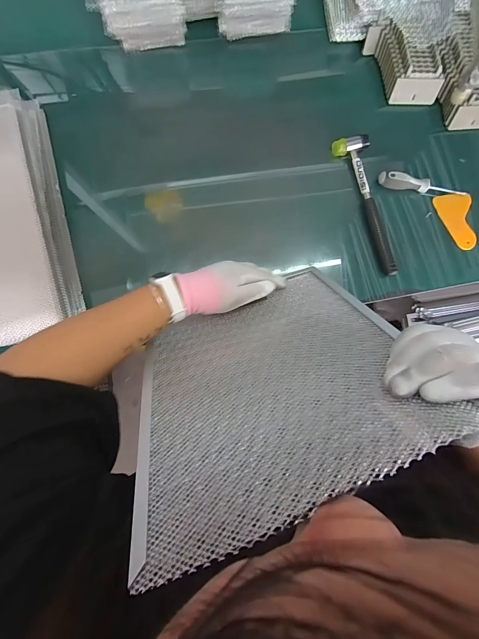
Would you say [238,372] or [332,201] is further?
[332,201]

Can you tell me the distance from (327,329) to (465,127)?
502mm

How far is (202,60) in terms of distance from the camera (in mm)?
553

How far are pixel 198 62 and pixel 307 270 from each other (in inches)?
17.73

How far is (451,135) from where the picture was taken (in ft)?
2.10

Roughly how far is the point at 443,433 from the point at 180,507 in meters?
0.20

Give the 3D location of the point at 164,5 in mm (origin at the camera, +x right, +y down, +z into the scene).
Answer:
(-106, -442, 414)

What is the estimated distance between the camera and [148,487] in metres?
0.26

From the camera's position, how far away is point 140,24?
0.43 m

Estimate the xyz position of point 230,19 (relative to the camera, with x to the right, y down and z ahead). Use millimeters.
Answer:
(-14, -462, 448)

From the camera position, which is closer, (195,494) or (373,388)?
(195,494)

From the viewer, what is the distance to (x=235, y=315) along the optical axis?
1.421 ft

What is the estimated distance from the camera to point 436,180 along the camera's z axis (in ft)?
2.37

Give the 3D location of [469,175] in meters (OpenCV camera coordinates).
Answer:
(0.497, -0.310, 0.628)

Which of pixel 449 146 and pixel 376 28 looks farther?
pixel 449 146

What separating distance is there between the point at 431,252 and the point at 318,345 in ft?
2.24

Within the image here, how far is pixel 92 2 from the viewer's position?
40.6 centimetres

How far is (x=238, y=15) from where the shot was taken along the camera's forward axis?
43.9 cm

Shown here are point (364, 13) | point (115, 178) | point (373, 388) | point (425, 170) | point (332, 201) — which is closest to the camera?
point (373, 388)

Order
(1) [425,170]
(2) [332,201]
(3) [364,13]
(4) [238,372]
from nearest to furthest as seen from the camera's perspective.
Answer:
(4) [238,372]
(3) [364,13]
(1) [425,170]
(2) [332,201]

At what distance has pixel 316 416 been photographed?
271mm

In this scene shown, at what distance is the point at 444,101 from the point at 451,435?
607 millimetres

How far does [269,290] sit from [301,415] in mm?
190
